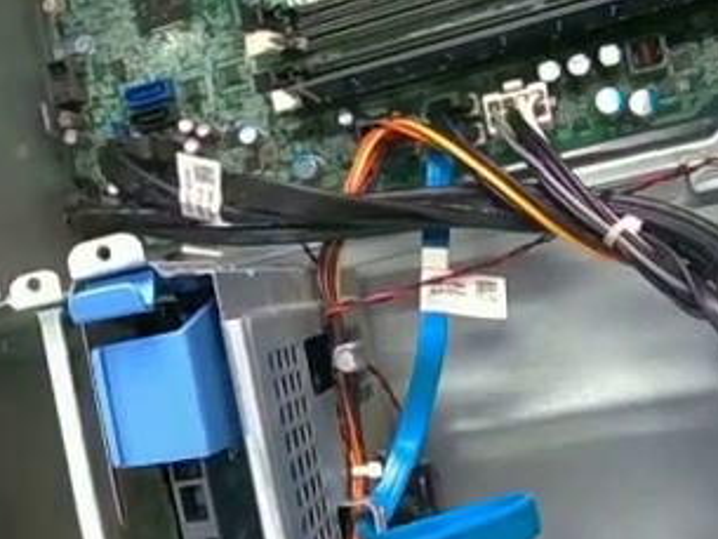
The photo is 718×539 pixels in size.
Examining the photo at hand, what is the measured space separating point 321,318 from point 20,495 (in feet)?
0.346

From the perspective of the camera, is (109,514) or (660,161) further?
(660,161)

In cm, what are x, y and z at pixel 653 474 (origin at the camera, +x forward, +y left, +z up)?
(32.3, -9.7, -6.9)

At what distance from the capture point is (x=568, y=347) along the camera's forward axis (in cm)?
32.9

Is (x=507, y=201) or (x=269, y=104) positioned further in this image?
(x=269, y=104)

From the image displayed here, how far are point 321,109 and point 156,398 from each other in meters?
0.161

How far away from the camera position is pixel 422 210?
0.262 metres

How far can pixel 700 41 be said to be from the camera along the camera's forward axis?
11.89 inches

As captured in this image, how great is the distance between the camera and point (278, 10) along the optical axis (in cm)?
31.6

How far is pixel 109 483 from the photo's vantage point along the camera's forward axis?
0.198 m

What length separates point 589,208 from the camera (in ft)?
0.834

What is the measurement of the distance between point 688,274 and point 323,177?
0.422 feet

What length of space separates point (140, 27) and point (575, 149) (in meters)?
0.159

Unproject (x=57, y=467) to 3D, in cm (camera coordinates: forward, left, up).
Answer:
(29.4, 9.9, -6.5)

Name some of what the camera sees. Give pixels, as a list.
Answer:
- flat blue cable (431, 370)

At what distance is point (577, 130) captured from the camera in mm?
310

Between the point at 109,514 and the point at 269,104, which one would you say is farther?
the point at 269,104

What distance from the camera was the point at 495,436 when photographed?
0.334m
